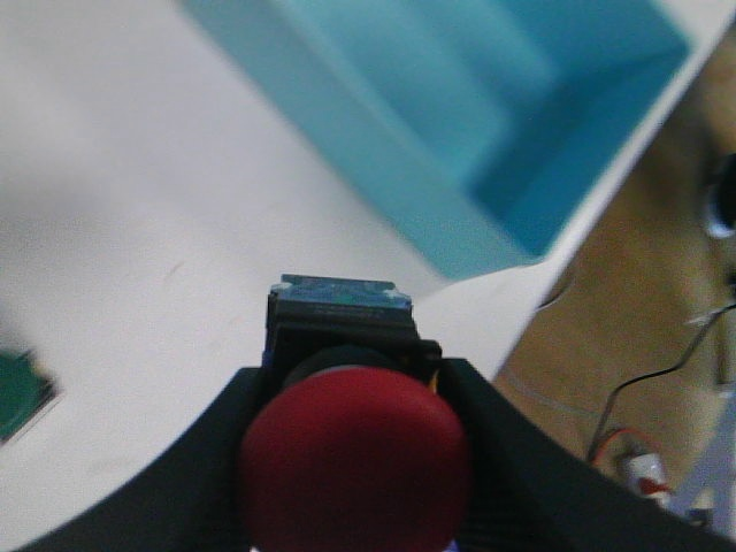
Input: Where in the image do you see the box, and how far from the camera (in centimetres)?
Output: (483, 114), 49.5 centimetres
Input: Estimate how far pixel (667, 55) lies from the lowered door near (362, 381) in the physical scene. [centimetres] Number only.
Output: lowered door not visible
Input: Point to the clamped red button.
Output: (353, 460)
